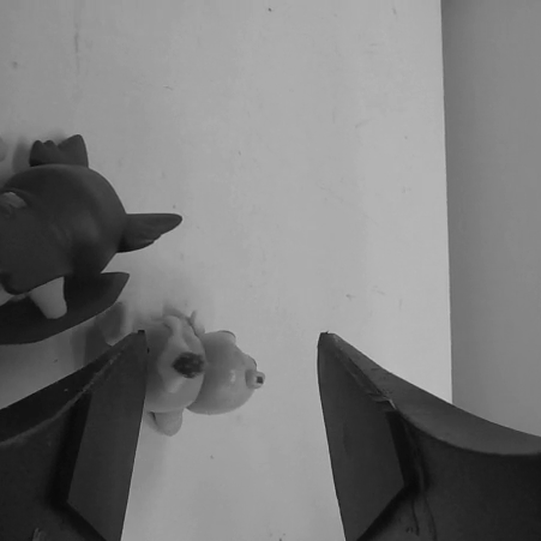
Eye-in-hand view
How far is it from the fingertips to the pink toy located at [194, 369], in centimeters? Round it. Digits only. 2
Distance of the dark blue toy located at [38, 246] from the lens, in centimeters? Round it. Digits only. 11
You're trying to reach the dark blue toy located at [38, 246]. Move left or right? left
